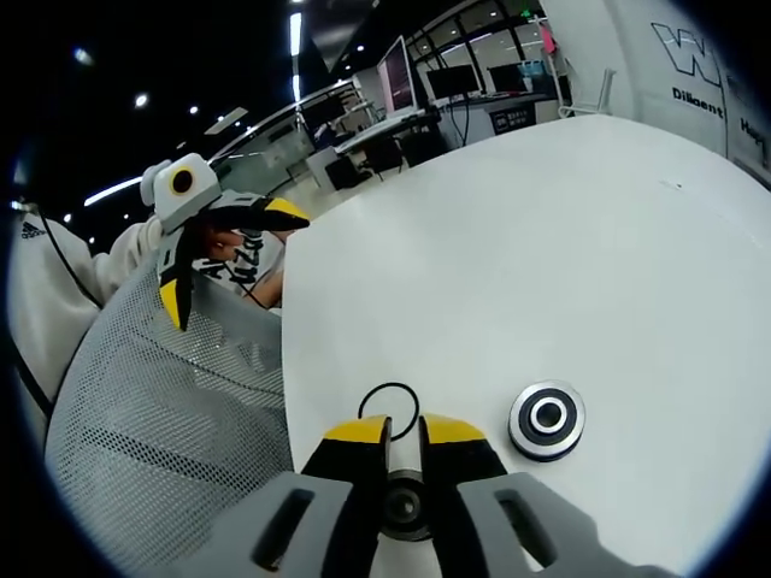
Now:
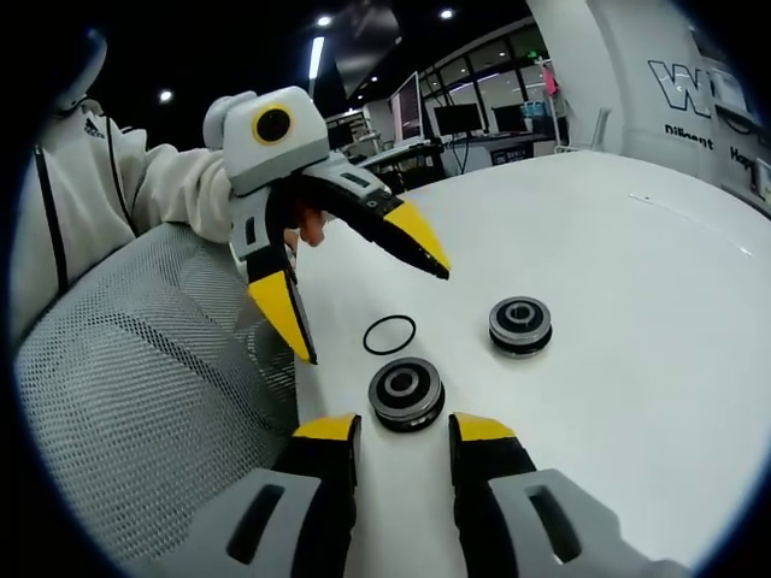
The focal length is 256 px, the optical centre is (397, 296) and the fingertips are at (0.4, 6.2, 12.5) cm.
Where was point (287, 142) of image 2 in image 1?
[193, 191]
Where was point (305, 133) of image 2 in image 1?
[203, 182]
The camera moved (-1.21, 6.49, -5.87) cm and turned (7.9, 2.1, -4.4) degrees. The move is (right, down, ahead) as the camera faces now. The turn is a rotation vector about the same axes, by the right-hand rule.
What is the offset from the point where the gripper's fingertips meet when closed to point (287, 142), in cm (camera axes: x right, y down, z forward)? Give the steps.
Match in image 1: (193, 191)
Lens distortion: too large to triangulate
Depth ≈ 13.6 cm
Right of the camera ≈ -7.3 cm
Down from the camera ≈ -10.3 cm
Offset = (right, down, depth) − fingertips = (-7.3, -10.3, 13.6) − (0.4, 6.2, 12.5) = (-7.7, -16.5, 1.1) cm
Would closing now pinch that exact spot? no
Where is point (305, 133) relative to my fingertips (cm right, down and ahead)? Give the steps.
Match in image 1: (203, 182)
Lens distortion: too large to triangulate
Depth ≈ 13.9 cm
Right of the camera ≈ -6.2 cm
Down from the camera ≈ -11.1 cm
Offset = (right, down, depth) − fingertips = (-6.2, -11.1, 13.9) − (0.4, 6.2, 12.5) = (-6.6, -17.3, 1.4) cm
Would closing now pinch that exact spot? no
